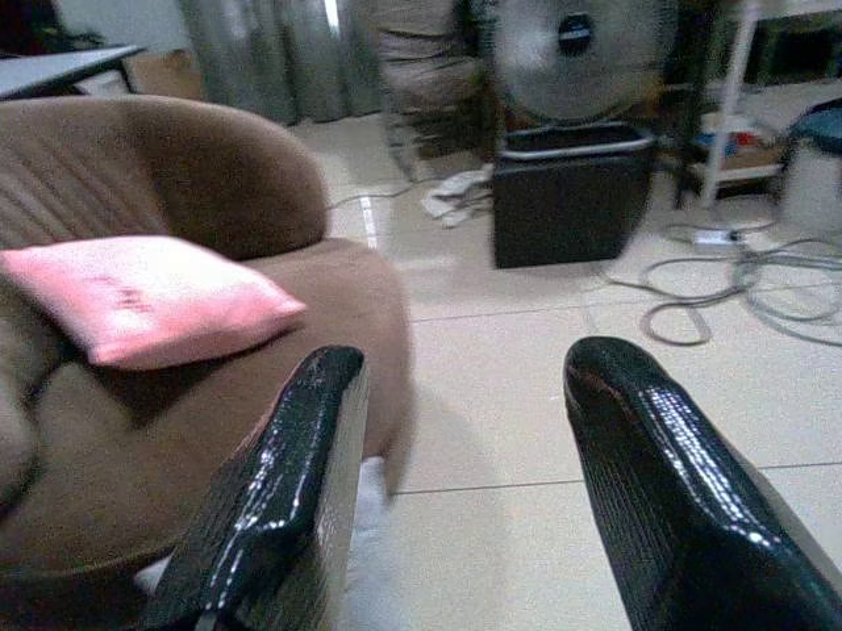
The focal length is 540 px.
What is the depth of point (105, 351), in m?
0.583
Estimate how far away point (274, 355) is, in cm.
75.0
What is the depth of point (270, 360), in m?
0.741
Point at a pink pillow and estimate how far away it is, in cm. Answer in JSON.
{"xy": [148, 303], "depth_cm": 63.5}
